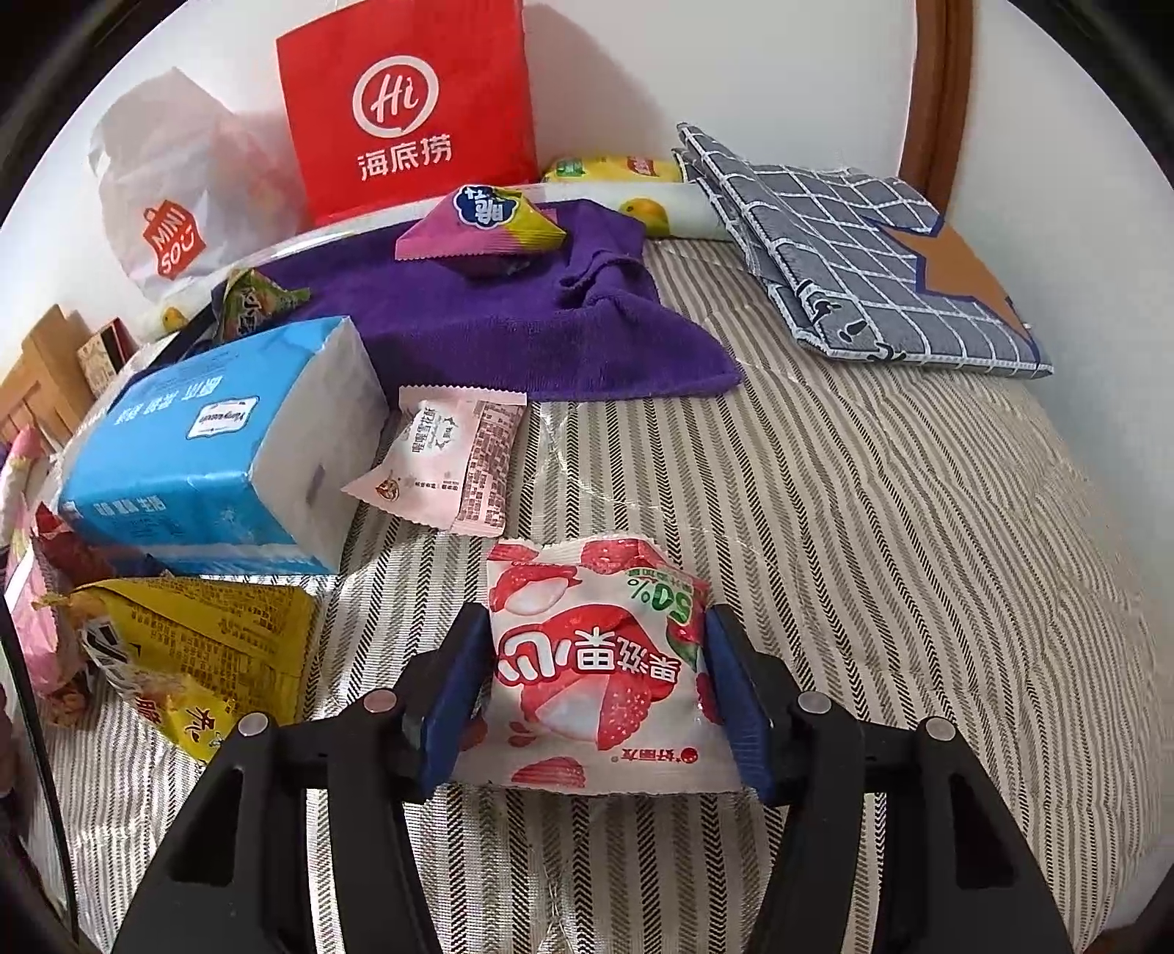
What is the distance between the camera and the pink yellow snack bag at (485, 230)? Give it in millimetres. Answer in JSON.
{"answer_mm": 228}
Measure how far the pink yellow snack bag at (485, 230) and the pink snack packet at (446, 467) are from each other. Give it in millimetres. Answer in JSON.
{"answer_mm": 173}
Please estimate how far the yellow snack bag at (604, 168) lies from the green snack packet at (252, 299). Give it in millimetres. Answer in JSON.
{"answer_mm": 328}
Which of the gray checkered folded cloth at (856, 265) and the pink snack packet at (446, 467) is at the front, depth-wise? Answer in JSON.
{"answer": "pink snack packet"}
